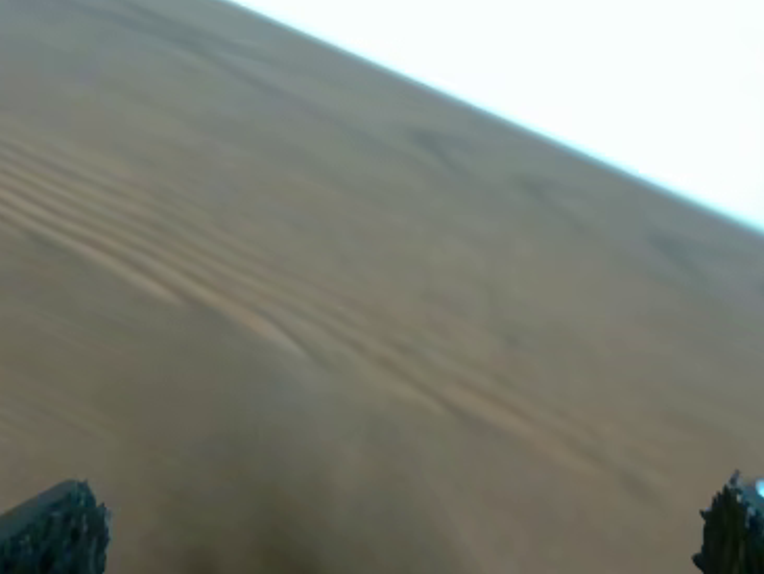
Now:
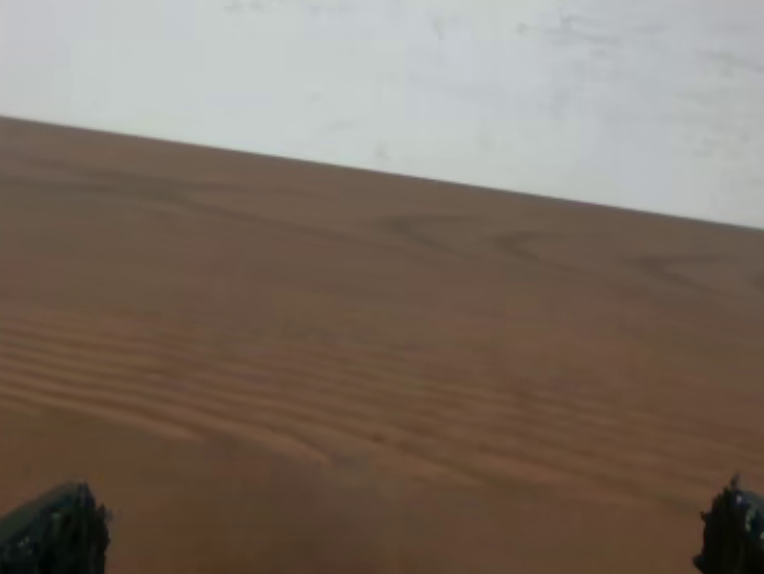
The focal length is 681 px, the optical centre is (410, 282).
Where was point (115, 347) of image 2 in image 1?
[110, 188]
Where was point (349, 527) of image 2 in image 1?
[312, 426]
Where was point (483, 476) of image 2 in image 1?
[455, 410]
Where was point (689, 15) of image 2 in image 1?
out of view
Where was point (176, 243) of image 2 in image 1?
[193, 97]
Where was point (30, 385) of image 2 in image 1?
[14, 204]
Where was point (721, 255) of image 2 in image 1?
[734, 254]
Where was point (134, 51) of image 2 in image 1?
out of view
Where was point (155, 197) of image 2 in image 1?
[181, 44]
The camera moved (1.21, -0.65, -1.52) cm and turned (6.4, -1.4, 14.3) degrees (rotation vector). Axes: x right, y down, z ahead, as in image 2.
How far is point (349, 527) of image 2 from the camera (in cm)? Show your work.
Match in image 1: (312, 426)
Lens distortion: small
Without the rotation = (312, 426) rotated by (-6.4, 1.4, -14.3) degrees = (375, 525)
Disparity in x = 375 − 349 = 26 px
Pixels from centre = 375 − 410 = -35 px
Depth = (focal length × move right − pixels from centre × move ahead) ÷ disparity = (681 × 1.21 − (-35) × (-1.52)) ÷ 26 = (824.01 − 53.2) ÷ 26 = 770.81 ÷ 26 = 29.6 cm
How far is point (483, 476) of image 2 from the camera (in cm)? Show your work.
Match in image 1: (455, 410)
Lens distortion: small
Without the rotation = (455, 410) rotated by (-6.4, 1.4, -14.3) degrees = (514, 473)
Disparity in x = 514 − 483 = 31 px
Pixels from centre = 514 − 410 = 104 px
Depth = (focal length × move right − pixels from centre × move ahead) ÷ disparity = (681 × 1.21 − 104 × (-1.52)) ÷ 31 = (824.01 − (-158.08)) ÷ 31 = 982.09 ÷ 31 = 31.7 cm
